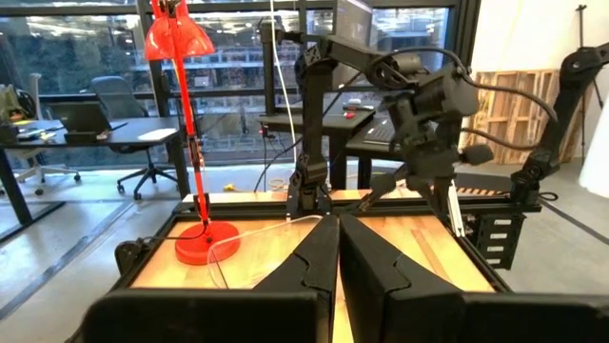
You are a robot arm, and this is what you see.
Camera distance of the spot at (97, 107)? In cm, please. 206.6 centimetres
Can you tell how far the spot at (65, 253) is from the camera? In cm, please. 205.1 centimetres
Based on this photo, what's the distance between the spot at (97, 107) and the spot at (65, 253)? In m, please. 1.012 metres
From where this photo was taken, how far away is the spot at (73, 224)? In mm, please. 2403 millimetres
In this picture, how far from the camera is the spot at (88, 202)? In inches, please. 108.2 inches
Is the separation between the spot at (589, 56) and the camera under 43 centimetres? no
